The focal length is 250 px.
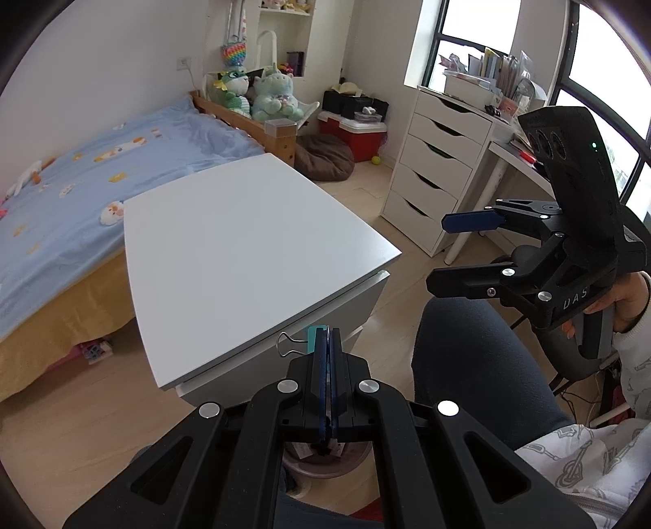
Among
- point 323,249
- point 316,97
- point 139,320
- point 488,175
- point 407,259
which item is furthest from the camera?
point 316,97

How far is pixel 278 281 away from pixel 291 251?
0.053m

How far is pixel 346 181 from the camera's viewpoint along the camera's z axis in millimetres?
1438

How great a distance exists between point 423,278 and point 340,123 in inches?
44.68

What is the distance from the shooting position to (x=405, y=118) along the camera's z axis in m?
1.396

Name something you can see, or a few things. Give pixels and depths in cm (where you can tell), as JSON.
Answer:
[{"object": "trash bin", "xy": [325, 467], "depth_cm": 42.7}, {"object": "teal binder clip", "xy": [312, 338]}]

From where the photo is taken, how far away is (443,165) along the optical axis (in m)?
0.842

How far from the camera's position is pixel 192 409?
0.559 metres

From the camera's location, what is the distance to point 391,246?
354 mm

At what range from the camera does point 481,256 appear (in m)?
1.173

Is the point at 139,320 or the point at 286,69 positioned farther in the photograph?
the point at 286,69

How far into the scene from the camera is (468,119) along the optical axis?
657mm

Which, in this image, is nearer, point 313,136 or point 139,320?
point 139,320

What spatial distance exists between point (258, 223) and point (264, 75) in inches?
52.48

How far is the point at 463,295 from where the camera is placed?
0.403ft

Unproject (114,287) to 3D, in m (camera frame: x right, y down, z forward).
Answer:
(-0.514, 0.028, 0.436)

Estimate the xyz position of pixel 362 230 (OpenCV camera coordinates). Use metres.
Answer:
(0.051, -0.068, 0.368)

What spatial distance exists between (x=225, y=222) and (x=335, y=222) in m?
0.165
